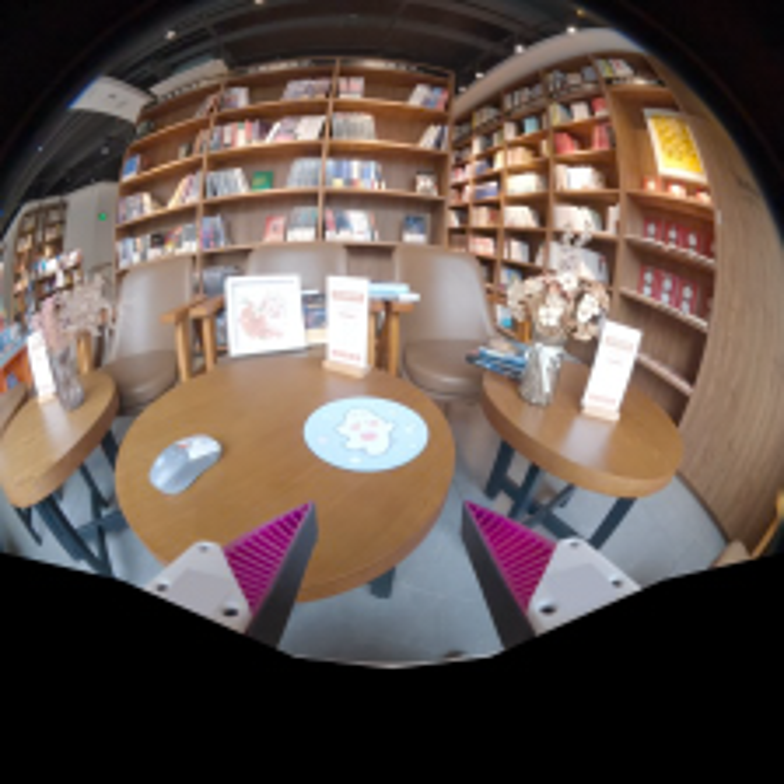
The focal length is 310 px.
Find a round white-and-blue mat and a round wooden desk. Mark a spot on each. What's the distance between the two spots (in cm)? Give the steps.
Round white-and-blue mat: pixel (365, 432), depth ≈ 48.5 cm
Round wooden desk: pixel (281, 474), depth ≈ 38.5 cm
Offset in the image plane ≈ 11.6 cm
Depth offset = 48.5 - 38.5 = 10.0 cm
Distance = √(offset in the image plane² + depth offset²) = √(11.6² + 10.0²) = 15.3 cm
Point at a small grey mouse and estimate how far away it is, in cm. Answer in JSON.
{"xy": [183, 453], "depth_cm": 34.2}
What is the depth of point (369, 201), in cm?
197.7
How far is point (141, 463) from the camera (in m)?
0.342
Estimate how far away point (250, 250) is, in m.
1.914
